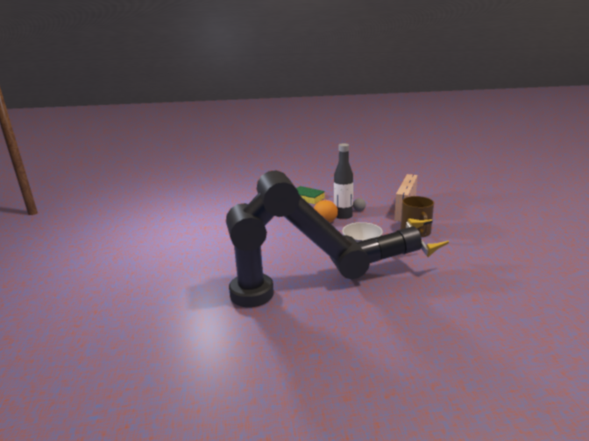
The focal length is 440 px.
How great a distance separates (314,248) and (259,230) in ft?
1.09

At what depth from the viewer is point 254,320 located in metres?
0.93

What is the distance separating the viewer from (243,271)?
961 millimetres

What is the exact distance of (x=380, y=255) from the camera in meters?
1.03

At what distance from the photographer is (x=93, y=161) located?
2.06 metres

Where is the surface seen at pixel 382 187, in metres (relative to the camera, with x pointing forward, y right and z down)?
(1.631, 0.329, -0.122)

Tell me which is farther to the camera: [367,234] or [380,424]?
[367,234]

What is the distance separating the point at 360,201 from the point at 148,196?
2.518ft

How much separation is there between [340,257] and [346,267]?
0.087 feet

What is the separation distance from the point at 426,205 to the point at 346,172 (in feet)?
0.84

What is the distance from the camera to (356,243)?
1028 millimetres

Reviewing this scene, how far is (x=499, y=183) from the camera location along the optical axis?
1.63 m

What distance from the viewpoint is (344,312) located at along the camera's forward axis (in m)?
0.94

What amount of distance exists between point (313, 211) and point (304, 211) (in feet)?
0.08

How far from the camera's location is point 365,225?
4.118 feet

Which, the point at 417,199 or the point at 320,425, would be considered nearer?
the point at 320,425

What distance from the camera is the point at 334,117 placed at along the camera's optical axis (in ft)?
9.25

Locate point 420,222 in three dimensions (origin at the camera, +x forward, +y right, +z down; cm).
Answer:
(109.6, 31.7, 0.6)

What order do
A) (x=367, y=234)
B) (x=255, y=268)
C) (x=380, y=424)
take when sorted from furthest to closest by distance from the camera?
(x=367, y=234) → (x=255, y=268) → (x=380, y=424)

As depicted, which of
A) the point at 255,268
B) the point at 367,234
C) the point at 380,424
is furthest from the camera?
the point at 367,234

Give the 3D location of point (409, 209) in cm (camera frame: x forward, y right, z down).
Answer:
(122.5, 32.4, -3.1)

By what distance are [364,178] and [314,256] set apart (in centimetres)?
66.1
